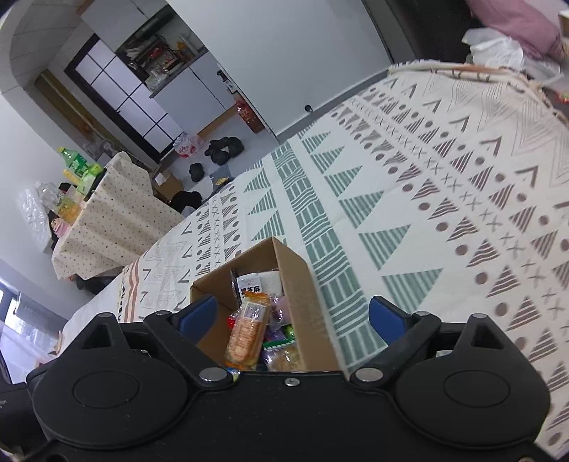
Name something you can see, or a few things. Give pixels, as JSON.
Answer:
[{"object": "window", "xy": [122, 103]}]

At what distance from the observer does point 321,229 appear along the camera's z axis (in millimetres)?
424

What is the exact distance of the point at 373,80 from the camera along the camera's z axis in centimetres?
141.8

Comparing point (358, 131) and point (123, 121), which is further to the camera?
point (123, 121)

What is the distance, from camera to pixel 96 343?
0.07 m

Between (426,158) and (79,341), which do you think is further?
(426,158)

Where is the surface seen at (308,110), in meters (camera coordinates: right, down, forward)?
(0.101, -0.753, 1.495)

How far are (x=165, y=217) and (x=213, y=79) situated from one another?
189.9cm

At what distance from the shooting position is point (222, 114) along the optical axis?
247.0 cm

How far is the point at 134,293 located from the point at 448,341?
81.2 cm

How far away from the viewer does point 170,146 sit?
9.933ft

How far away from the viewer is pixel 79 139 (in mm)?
2198

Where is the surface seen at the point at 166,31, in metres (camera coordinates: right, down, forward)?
(-1.362, -2.208, 2.021)

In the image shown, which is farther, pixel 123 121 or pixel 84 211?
pixel 123 121

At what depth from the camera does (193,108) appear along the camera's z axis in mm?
2357

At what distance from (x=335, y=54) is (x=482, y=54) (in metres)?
1.14

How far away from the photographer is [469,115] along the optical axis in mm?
359

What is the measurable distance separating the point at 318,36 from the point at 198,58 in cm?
145.5
